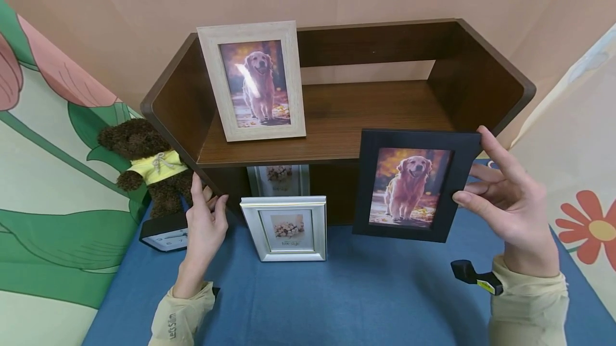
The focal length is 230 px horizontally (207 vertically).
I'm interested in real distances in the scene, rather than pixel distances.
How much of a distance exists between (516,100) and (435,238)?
0.194 m

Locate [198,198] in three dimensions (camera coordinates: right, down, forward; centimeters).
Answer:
(-18.0, 4.5, 36.1)

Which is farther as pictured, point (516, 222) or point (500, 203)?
point (500, 203)

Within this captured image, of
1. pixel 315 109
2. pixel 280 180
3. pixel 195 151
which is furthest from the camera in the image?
pixel 280 180

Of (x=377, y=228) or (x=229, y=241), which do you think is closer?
(x=377, y=228)

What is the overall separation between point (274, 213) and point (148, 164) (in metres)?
0.377

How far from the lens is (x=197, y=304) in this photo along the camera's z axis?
35.0 cm

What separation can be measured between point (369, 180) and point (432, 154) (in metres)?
0.074

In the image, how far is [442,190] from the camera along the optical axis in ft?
0.868

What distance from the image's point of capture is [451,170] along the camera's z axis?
0.821 ft

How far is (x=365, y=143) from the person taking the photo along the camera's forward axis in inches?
9.88

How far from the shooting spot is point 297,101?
31.2 centimetres

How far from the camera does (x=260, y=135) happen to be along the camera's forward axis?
13.13 inches

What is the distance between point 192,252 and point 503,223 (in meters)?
0.418

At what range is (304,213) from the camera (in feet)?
1.401

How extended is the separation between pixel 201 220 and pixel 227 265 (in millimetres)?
221

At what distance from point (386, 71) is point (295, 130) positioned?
0.240 m

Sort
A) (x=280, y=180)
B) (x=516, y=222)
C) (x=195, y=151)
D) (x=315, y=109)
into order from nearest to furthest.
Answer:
1. (x=516, y=222)
2. (x=195, y=151)
3. (x=315, y=109)
4. (x=280, y=180)

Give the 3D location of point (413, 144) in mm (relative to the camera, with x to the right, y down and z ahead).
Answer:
(110, -34, 248)

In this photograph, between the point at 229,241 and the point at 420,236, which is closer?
the point at 420,236

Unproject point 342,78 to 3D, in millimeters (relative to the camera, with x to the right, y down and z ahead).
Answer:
(56, -197, 430)

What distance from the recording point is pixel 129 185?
1.759 feet

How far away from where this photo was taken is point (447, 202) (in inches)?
10.41
